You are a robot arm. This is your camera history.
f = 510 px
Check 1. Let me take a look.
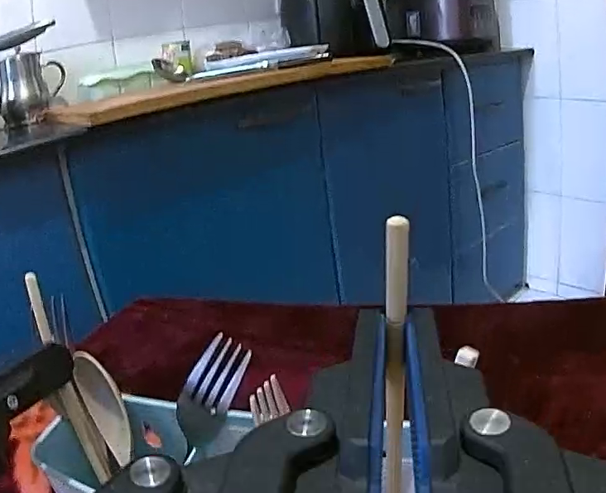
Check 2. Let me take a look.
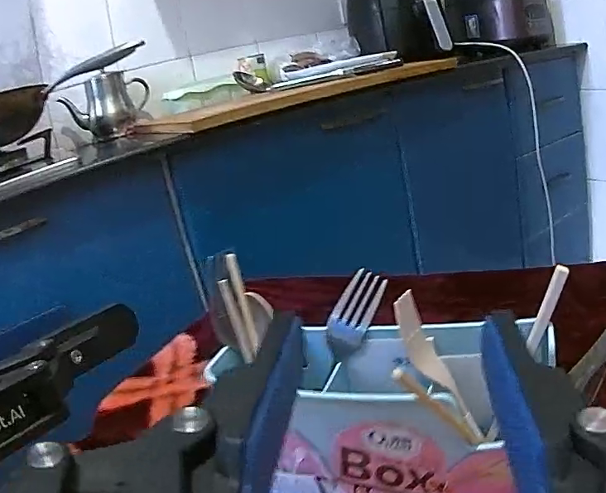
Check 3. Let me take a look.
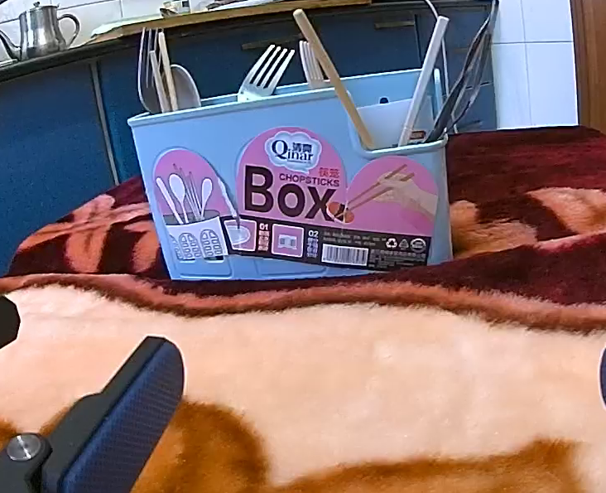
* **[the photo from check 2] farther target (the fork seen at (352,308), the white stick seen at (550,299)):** The fork
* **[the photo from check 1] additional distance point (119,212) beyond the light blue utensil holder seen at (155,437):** 48.1 centimetres
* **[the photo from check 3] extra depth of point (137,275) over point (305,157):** 9.7 centimetres
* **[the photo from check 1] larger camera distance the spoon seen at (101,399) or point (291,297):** Point (291,297)
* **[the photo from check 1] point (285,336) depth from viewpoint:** 46.3 centimetres
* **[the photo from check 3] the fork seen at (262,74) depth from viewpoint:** 32.7 centimetres
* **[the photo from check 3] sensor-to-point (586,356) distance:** 17.7 centimetres
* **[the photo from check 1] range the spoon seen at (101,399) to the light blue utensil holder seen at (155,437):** 3.5 centimetres
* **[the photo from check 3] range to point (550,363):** 18.1 centimetres
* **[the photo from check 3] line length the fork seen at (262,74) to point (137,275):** 17.3 centimetres
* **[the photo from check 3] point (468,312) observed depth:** 22.7 centimetres
